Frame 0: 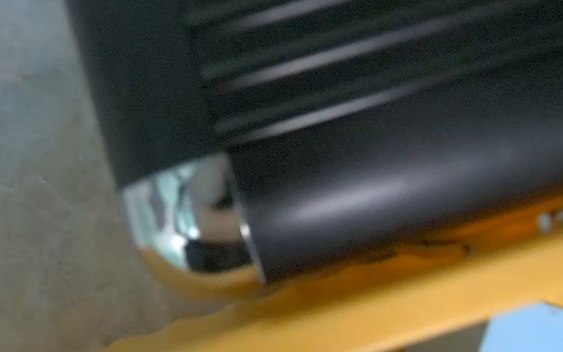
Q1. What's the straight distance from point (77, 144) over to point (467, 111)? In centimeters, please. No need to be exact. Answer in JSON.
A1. {"value_cm": 10}

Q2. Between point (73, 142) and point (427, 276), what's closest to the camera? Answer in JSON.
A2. {"value": "point (427, 276)"}

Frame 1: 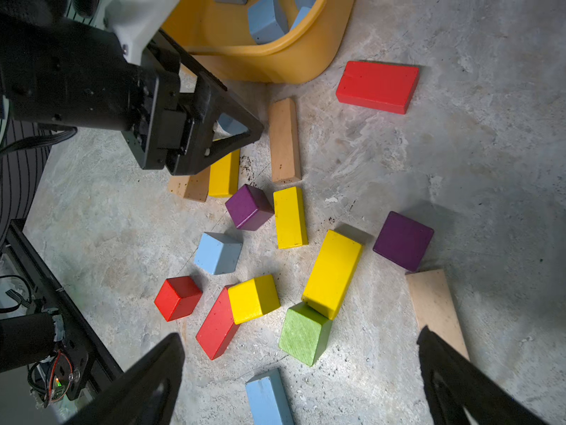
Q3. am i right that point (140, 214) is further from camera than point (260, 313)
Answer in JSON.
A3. {"value": true}

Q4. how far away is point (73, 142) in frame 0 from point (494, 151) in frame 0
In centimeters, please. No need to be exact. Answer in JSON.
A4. {"value_cm": 10}

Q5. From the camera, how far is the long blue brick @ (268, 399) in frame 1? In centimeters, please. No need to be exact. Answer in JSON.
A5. {"value_cm": 20}

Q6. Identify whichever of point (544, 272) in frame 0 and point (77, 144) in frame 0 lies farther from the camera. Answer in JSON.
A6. {"value": "point (77, 144) in frame 0"}

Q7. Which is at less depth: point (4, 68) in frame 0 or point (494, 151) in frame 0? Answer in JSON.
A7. {"value": "point (494, 151) in frame 0"}

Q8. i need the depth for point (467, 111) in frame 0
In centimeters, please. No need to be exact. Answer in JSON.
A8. {"value_cm": 4}

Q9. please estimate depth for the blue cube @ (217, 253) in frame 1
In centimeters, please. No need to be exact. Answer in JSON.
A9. {"value_cm": 22}

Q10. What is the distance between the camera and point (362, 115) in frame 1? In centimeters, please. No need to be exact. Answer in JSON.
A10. {"value_cm": 21}

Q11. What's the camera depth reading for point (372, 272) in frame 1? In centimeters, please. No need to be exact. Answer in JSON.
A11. {"value_cm": 19}

